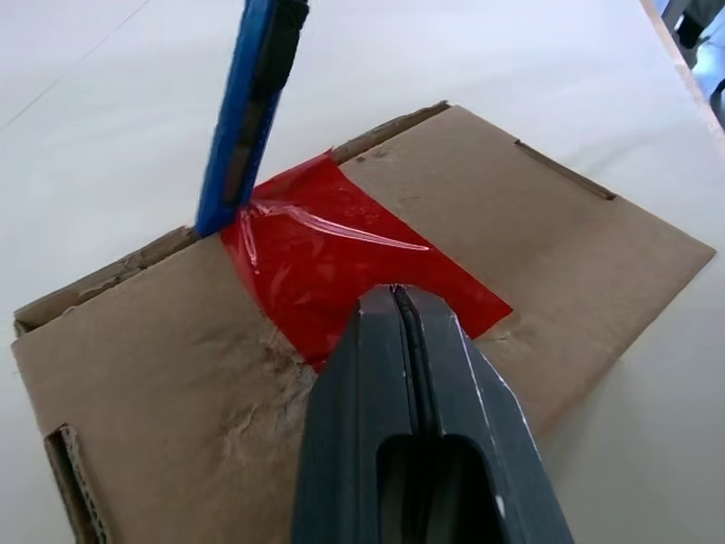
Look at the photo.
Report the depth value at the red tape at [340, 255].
~11.8 centimetres.

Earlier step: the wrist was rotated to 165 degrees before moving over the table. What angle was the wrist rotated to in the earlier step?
165 degrees

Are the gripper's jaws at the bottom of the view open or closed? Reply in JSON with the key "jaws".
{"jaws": "closed"}

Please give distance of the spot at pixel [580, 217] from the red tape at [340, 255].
~7.1 centimetres.

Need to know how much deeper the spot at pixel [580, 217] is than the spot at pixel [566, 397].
~3.2 centimetres.

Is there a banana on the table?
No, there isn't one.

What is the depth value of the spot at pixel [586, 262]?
~11.8 centimetres.

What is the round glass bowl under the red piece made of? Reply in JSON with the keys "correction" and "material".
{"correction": "It is not a round glass bowl; the red piece is on a flat-topped brown box", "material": "cardboard"}

